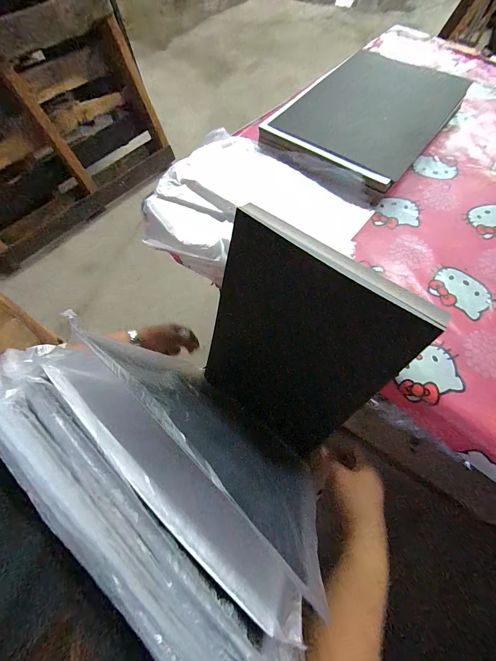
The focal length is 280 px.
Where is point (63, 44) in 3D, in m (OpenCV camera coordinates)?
(-0.751, -1.162, 1.141)

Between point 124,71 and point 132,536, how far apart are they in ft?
6.03

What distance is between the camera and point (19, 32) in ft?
3.38

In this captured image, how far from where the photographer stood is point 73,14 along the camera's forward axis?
1.05m

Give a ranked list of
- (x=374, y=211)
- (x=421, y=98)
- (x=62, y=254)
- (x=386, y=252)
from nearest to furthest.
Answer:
1. (x=386, y=252)
2. (x=374, y=211)
3. (x=421, y=98)
4. (x=62, y=254)

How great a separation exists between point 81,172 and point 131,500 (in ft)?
5.46

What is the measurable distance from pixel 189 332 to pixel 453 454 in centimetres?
47.4

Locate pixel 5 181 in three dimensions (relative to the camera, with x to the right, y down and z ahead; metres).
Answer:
(-1.066, -0.655, 1.233)

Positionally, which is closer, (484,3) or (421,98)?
(421,98)

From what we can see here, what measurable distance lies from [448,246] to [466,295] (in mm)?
90

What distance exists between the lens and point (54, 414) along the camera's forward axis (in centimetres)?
22.4

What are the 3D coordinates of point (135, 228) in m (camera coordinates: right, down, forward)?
(-0.614, -0.557, 1.527)

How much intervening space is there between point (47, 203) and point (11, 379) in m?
1.50

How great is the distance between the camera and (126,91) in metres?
1.37

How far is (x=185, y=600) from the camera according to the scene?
17.2 centimetres

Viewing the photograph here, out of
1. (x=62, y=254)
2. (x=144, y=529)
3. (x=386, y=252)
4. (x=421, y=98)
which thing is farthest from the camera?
(x=62, y=254)

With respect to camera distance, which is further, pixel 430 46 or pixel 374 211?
pixel 430 46

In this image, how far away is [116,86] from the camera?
1.34 meters

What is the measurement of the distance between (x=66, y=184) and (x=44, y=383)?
60.03 inches

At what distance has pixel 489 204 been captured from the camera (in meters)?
0.47

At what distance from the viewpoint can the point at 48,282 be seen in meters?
1.33

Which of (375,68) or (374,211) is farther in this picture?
(375,68)

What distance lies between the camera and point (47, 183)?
132.2 centimetres
